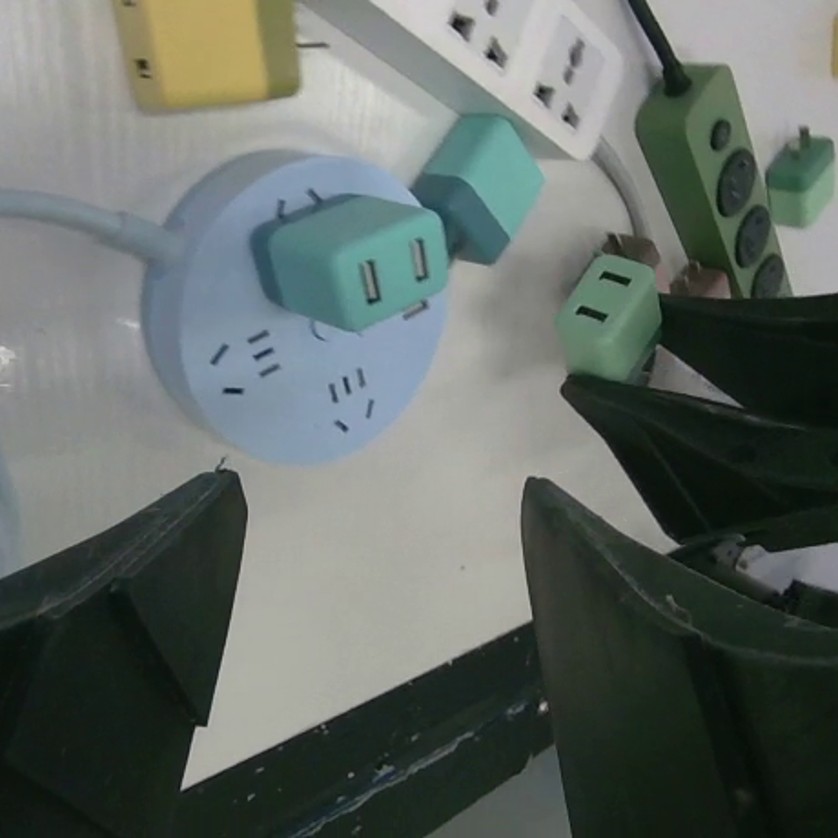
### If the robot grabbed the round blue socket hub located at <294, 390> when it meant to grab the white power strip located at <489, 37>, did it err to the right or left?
Left.

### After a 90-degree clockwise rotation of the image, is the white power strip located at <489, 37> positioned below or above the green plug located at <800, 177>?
Above.

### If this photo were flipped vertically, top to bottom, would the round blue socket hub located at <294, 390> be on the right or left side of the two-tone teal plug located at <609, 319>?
Left.

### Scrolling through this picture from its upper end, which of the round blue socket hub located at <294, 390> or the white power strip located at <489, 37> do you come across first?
The white power strip.

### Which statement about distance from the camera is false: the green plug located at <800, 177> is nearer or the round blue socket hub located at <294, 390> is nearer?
The green plug is nearer.

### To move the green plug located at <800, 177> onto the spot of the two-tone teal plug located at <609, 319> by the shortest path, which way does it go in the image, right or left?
Left.

